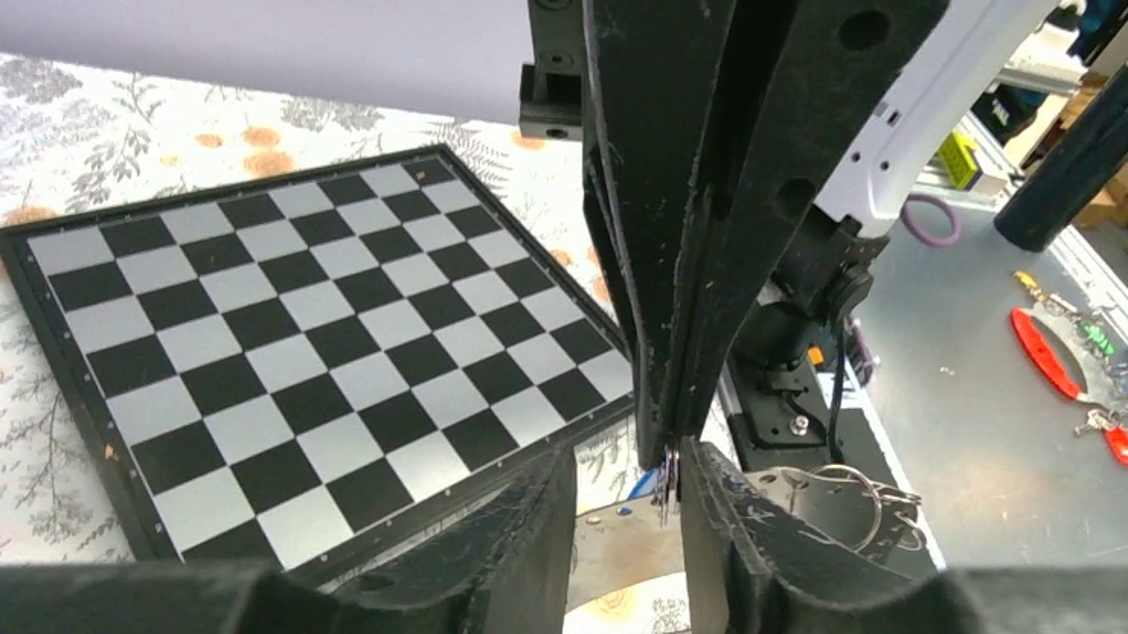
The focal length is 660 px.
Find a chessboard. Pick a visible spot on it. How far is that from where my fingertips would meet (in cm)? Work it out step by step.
Where the fingertips would meet: pixel (626, 455), depth: about 14.9 cm
Chessboard: pixel (330, 346), depth: about 41.5 cm
Forward = object depth - fingertip depth = 41.5 - 14.9 = 26.6 cm
Right of the fingertips: about -19.2 cm
Down from the fingertips: about -3.5 cm
Distance = sqrt(forward^2 + right^2 + down^2) = sqrt(26.6^2 + (-19.2)^2 + (-3.5)^2) = 33.0 cm
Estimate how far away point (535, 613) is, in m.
0.10
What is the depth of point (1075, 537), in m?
0.51
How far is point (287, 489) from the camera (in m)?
0.35
